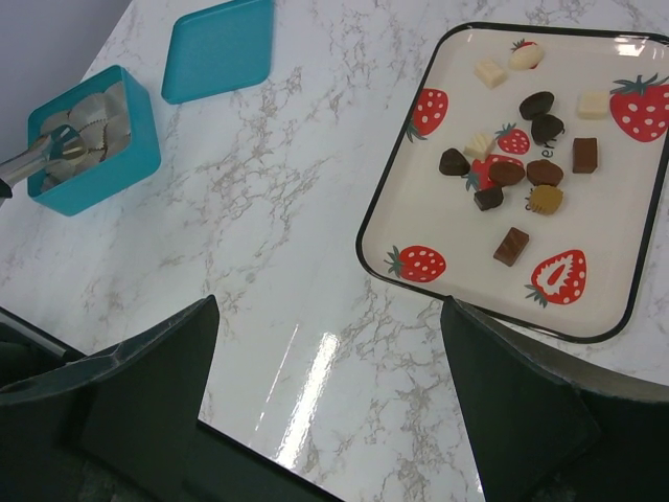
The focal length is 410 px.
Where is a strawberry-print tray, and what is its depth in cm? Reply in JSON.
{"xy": [361, 246], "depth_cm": 45.0}
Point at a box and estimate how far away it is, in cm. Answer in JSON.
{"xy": [94, 136], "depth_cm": 62.3}
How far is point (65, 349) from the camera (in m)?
0.539
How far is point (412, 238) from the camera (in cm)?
45.0
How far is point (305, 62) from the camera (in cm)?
59.2
